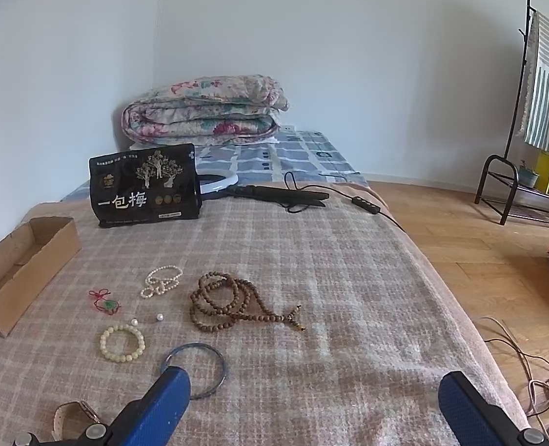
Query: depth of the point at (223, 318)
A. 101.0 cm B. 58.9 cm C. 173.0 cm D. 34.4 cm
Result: D.
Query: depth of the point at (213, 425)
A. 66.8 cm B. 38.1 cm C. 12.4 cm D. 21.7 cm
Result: D.
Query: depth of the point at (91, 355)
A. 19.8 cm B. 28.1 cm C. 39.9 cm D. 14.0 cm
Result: B.
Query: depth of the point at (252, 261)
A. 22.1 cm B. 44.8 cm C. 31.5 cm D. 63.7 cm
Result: B.
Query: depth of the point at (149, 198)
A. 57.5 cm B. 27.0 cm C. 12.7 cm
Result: A.
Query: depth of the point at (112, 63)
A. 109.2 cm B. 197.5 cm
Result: A.
